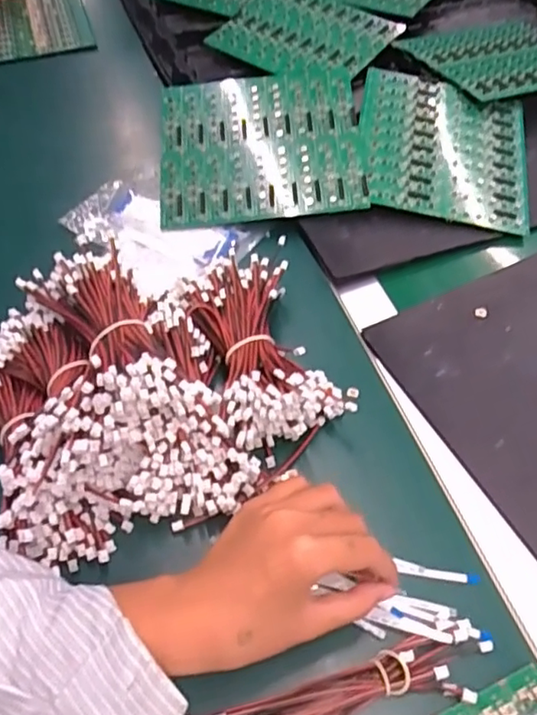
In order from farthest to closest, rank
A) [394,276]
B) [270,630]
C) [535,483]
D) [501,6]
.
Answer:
[501,6] → [394,276] → [535,483] → [270,630]

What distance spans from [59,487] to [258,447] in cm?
13.5

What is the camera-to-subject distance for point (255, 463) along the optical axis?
403 mm

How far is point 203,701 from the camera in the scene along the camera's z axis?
0.341m

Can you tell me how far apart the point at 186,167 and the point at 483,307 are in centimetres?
30.6

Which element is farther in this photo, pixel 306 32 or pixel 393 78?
pixel 306 32

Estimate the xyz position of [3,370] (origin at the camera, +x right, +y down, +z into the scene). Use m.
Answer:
(-0.188, 0.009, 0.420)

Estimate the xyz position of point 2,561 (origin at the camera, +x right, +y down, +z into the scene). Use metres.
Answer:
(-0.154, 0.117, 0.351)

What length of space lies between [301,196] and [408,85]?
0.200 metres

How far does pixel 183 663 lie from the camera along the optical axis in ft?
1.009

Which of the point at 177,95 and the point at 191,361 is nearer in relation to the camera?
the point at 191,361

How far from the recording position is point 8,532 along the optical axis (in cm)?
38.4

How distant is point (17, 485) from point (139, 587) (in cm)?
9.9

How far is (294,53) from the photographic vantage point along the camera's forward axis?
0.705m

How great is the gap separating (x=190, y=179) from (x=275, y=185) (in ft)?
0.271

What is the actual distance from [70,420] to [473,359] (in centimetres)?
30.4

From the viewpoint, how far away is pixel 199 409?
379 mm

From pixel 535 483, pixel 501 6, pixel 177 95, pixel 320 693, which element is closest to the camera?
pixel 320 693

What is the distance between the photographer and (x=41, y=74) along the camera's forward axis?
0.730 m

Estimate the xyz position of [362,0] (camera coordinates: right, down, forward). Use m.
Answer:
(0.128, -0.485, 0.770)

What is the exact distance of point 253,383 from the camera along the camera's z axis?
0.399m

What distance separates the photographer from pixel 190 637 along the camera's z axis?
0.307m

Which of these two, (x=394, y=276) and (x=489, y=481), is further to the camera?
(x=394, y=276)
